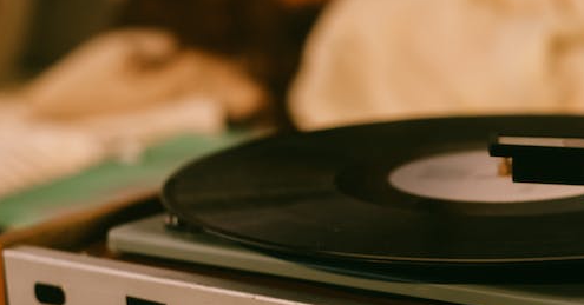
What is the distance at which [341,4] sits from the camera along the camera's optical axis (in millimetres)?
1652

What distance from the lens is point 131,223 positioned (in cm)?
82

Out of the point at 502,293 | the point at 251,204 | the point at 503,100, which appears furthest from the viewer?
the point at 503,100

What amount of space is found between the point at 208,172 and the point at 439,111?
0.70m

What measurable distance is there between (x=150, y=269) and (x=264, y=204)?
0.24 feet

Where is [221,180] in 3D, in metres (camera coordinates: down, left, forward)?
(0.02, 0.04, 0.79)

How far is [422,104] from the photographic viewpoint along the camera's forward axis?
150cm

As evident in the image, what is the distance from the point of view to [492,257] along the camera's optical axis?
60 centimetres

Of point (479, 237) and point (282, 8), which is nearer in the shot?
point (479, 237)

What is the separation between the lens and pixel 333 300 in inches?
25.6

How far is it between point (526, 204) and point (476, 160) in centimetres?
11

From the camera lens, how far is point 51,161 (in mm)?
1532

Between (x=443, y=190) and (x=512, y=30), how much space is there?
2.26 ft

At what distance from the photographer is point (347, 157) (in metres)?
0.83

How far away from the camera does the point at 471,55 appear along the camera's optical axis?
56.3 inches

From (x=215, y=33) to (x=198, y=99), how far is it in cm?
14

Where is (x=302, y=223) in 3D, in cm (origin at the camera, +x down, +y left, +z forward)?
(4, -1, 68)

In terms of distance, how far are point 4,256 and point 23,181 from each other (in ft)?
2.29

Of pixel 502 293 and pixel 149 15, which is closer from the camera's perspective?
pixel 502 293

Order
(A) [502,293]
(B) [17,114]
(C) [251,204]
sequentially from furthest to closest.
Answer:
(B) [17,114] > (C) [251,204] > (A) [502,293]

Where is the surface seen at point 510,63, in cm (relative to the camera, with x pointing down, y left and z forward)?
(-10, -23, 136)

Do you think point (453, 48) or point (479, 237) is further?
point (453, 48)

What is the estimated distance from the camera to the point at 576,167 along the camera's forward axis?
61 cm
